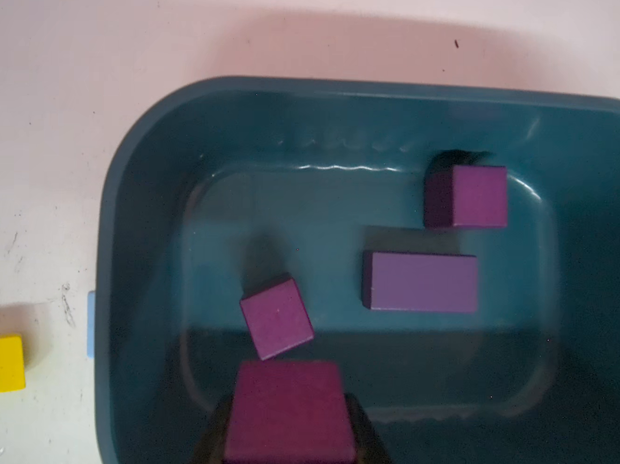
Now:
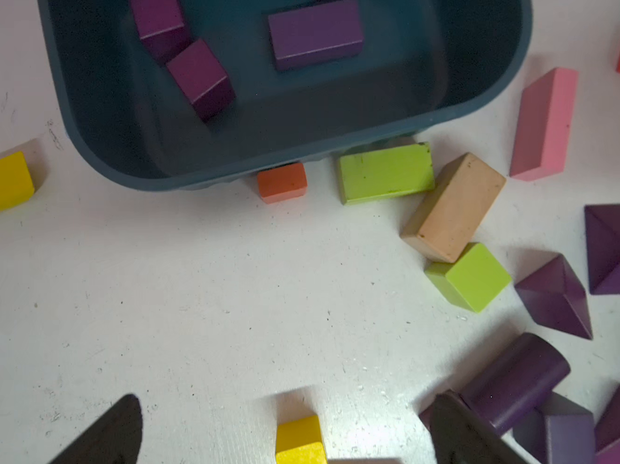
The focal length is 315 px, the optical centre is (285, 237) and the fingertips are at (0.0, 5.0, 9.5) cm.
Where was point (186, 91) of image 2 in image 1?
[256, 342]
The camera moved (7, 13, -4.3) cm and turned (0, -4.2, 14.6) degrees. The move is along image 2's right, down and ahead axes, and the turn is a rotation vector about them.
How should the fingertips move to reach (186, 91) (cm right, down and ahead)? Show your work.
Match in image 1: (256, 342)
Lens distortion: small
Corrected for the turn = (256, 342) rotated by (0, 4.2, -14.6) degrees = (306, 343)
Parallax in y = 343 − 91 = 252 px
Pixels from centre = 343 − 237 = 106 px
Depth = (focal length × move down − pixels from centre × move ahead) ÷ parallax = (315 × 13 − 106 × (-4.3)) ÷ 252 = (4095 − (-455.8)) ÷ 252 = 4550.8 ÷ 252 = 18.1 cm
Right of the camera ≈ -5.7 cm
Down from the camera ≈ -7.9 cm
From the fingertips = (right, down, depth) − fingertips = (-5.7, -7.9, 18.1) − (0.0, 5.0, 9.5) = (-5.7, -12.9, 8.6) cm
Between the fingers? no
